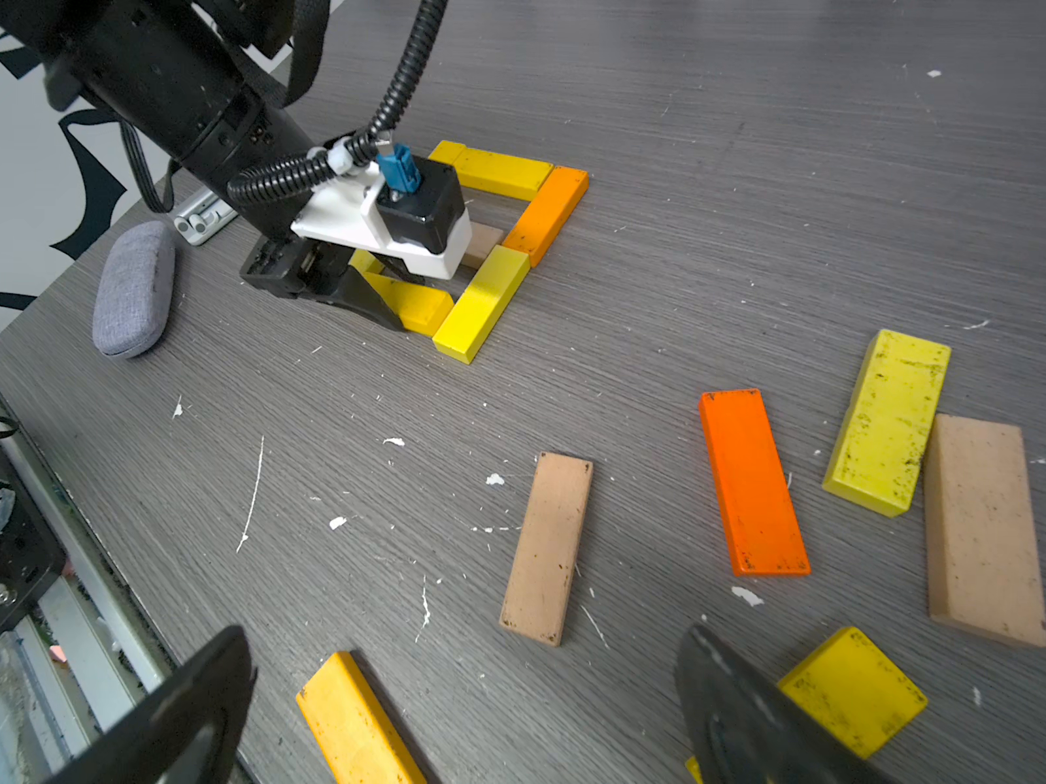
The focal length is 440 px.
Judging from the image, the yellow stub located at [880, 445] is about 9.0 cm long.
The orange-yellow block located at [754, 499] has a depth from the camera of 21.5 cm.
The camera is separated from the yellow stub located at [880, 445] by 21.0 cm.
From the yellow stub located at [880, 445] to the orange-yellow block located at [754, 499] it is 6.4 cm.
